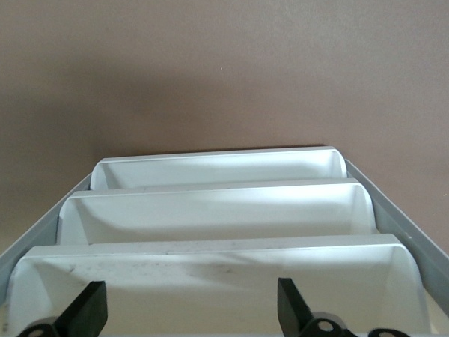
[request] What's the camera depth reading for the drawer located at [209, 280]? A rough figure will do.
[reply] Roughly 190 mm
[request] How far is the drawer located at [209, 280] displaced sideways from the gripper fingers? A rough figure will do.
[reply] 9 mm to the right
